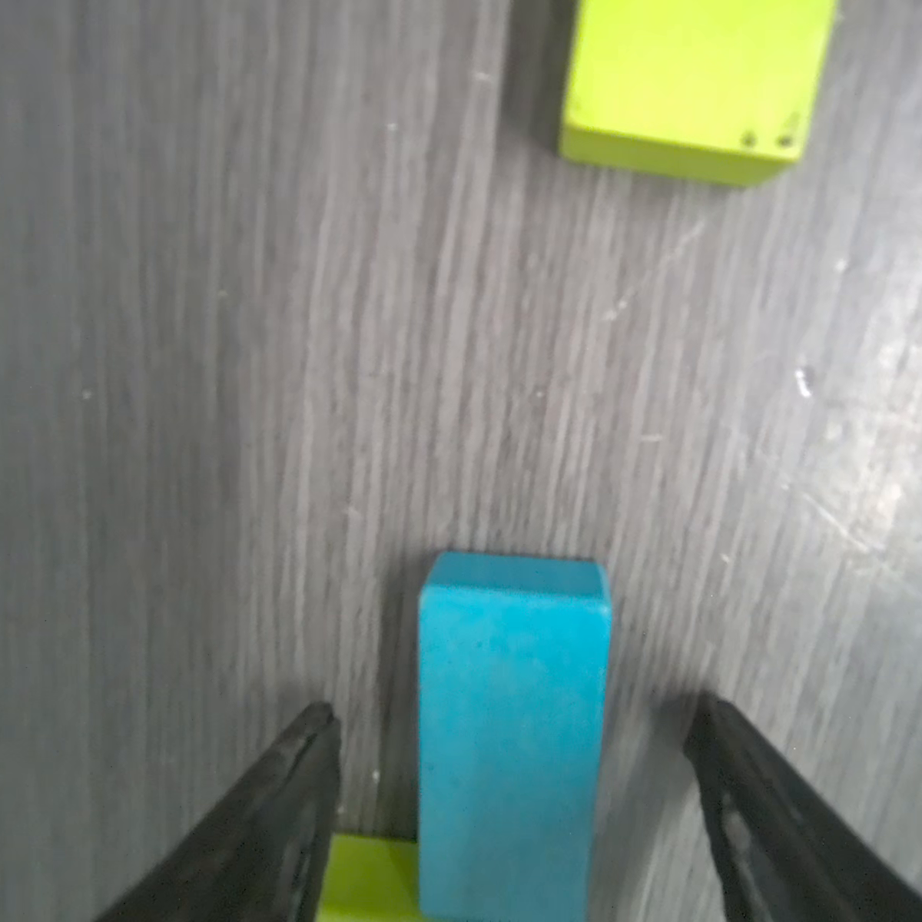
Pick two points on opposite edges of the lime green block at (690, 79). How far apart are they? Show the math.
True span ≈ 2.9 cm
Endpoints: (571, 63), (814, 97)
Span in the image = √((814 − 571)² + (97 − 63)²) = 245 px
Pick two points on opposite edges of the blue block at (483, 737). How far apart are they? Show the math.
True span ≈ 2.8 cm
Endpoints: (419, 734), (600, 745)
Span in the image = √((600 − 419)² + (745 − 734)²) = 181 px
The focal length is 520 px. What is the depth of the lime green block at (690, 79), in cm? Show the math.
Distance from the camera = focal length × true span ÷ span in the image = 520 × 2.9 ÷ 245 = 6.2 cm
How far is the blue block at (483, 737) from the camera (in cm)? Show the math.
Distance from the camera = focal length × true span ÷ span in the image = 520 × 2.8 ÷ 181 = 8.0 cm
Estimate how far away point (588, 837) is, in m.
0.082
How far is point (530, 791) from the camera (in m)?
0.081
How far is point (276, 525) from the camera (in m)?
0.089
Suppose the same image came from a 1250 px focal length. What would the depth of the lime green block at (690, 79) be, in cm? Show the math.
Distance from the camera = focal length × true span ÷ span in the image = 1250 × 2.9 ÷ 245 = 14.8 cm
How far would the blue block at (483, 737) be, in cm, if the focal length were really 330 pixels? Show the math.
Distance from the camera = focal length × true span ÷ span in the image = 330 × 2.8 ÷ 181 = 5.1 cm
